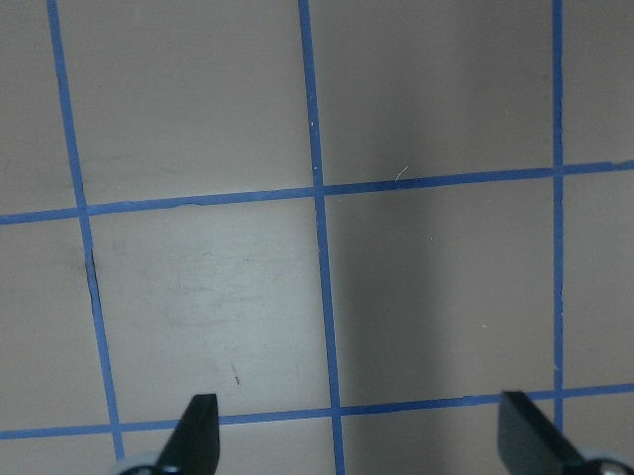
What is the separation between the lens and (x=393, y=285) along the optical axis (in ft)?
1.562

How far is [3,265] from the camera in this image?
0.473 m

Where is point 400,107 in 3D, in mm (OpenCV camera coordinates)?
(78, -127, 451)

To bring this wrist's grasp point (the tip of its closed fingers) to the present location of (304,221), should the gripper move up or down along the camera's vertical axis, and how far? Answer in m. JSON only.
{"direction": "up", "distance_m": 0.074}

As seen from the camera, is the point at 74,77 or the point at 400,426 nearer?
the point at 74,77

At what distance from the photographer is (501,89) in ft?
1.471

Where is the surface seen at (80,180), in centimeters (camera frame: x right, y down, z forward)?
(-24.2, -5.6, 46.1)

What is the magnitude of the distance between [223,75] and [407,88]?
0.180 meters

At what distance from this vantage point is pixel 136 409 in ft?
1.626

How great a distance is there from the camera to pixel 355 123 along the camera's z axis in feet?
1.486

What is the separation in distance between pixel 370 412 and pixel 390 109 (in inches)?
12.58

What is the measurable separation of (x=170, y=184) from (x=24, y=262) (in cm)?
17.5

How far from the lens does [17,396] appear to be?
493 millimetres

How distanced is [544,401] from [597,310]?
113 millimetres

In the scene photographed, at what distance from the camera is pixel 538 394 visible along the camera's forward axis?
493mm

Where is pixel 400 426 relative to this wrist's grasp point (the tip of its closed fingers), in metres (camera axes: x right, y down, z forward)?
(0.074, 0.148, 0.338)

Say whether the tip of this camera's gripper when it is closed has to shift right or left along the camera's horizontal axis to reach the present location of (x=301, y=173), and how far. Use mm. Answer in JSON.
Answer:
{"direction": "left", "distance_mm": 32}

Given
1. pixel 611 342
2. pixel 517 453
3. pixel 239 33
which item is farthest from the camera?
pixel 611 342

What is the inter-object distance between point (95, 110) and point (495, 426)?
1.743 feet

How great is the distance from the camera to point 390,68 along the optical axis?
445mm

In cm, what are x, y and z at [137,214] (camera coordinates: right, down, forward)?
(-18.7, -2.3, 46.6)

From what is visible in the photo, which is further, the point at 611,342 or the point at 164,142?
the point at 611,342

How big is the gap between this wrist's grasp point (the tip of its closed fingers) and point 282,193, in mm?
323

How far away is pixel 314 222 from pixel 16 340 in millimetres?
341

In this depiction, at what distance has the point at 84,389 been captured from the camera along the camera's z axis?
0.492 metres

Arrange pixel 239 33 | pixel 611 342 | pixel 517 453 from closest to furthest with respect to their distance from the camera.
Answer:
pixel 517 453
pixel 239 33
pixel 611 342

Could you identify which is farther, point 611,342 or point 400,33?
point 611,342
